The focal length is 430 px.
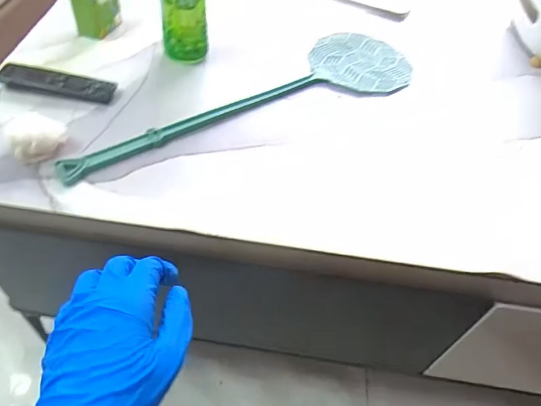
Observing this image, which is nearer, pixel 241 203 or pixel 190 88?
pixel 241 203

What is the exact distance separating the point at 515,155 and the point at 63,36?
65.5cm

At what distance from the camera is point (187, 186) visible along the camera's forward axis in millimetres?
494

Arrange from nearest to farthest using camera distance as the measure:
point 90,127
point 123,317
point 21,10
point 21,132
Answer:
1. point 123,317
2. point 21,132
3. point 90,127
4. point 21,10

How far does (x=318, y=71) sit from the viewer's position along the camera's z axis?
634 millimetres

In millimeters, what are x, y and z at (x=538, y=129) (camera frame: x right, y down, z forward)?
(353, -97, 601)

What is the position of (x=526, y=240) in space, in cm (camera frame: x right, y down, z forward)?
(27.9, 4.1, 49.7)

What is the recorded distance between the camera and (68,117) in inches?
20.51

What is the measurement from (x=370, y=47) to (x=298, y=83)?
155mm

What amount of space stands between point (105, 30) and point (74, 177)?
0.305 meters

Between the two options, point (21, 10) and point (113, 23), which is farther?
point (21, 10)

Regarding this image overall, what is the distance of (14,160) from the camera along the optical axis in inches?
18.38

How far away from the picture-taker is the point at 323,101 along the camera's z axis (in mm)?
594

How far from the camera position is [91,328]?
10.02 inches

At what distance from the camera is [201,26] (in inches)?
23.58

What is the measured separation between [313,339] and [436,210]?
1.211 feet

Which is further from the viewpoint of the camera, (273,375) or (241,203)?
(273,375)

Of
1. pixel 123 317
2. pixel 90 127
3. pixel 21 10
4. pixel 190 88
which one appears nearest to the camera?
pixel 123 317

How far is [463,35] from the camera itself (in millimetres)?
748

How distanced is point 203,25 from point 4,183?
333mm

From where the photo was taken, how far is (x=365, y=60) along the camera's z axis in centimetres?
65.9

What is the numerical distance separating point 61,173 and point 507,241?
49.6cm

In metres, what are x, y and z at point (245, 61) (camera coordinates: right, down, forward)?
(-0.037, -0.208, 0.641)
